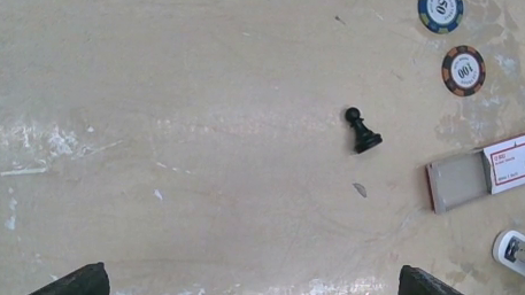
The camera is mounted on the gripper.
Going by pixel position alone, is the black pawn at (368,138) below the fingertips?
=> No.
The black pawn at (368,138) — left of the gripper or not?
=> No.
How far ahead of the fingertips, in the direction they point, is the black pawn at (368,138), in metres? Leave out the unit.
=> 0.18
